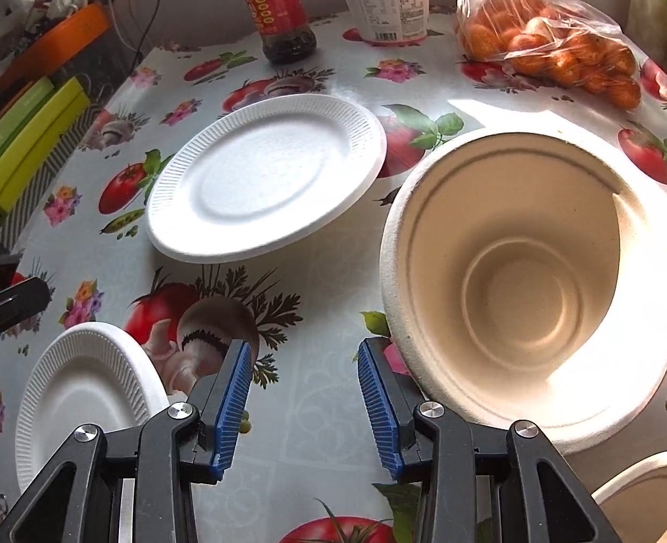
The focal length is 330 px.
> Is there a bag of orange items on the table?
Yes, at the top right.
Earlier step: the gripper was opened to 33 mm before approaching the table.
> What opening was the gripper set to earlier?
33 mm
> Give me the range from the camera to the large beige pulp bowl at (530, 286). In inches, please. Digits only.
5.6
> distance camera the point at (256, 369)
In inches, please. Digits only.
6.0
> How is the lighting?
Bright sunlight from the right overexposes part of the big bowl and the cloth, while other areas are in shade.
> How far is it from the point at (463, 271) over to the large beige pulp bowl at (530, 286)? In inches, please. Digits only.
1.6
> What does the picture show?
A two-fingered gripper with blue pads is over a table with a vegetable-print cloth, holding white plates, beige bowls, a bottle and a bag of orange fruit.
